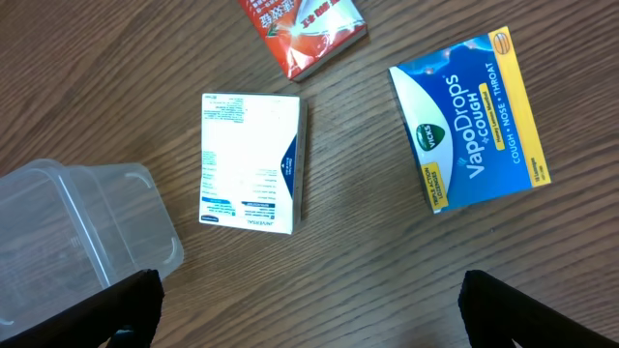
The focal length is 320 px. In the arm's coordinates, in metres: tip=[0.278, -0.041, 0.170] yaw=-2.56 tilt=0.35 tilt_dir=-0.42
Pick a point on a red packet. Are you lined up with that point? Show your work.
Red packet: pixel (308, 28)
Spot straight below the gripper: (347, 184)
Offset right in the image ≈ -0.030 m
Offset up in the image ≈ 0.122 m
Image right, in the arm's axes = (cos(yaw), sin(yaw)) = (cos(-2.56), sin(-2.56)) = (-0.836, -0.549)
Image up, in the arm's axes = (-sin(yaw), cos(yaw)) = (0.549, -0.836)
Move = offset right * image right + offset up * image up = -0.030 * (-0.836, -0.549) + 0.122 * (0.549, -0.836) = (0.092, -0.086) m
New position = tip + move = (0.278, -0.041) + (0.092, -0.086) = (0.370, -0.127) m
Distance to move = sqrt(0.092^2 + (-0.086)^2) = 0.126 m
Lined up (within 0.02 m)? 0.126 >= 0.02, so no
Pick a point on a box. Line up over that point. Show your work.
Box: pixel (469, 124)
Spot straight below the gripper: (347, 184)
Offset right in the image ≈ 0.085 m
Offset up in the image ≈ 0.052 m
Image right, in the arm's axes = (cos(yaw), sin(yaw)) = (cos(-2.56), sin(-2.56)) = (-0.836, -0.549)
Image up, in the arm's axes = (-sin(yaw), cos(yaw)) = (0.549, -0.836)
Move = offset right * image right + offset up * image up = 0.085 * (-0.836, -0.549) + 0.052 * (0.549, -0.836) = (-0.043, -0.090) m
New position = tip + move = (0.278, -0.041) + (-0.043, -0.090) = (0.235, -0.131) m
Distance to move = sqrt((-0.043)^2 + (-0.090)^2) = 0.100 m
Lined up before moving (within 0.02 m)? 0.100 >= 0.02, so no
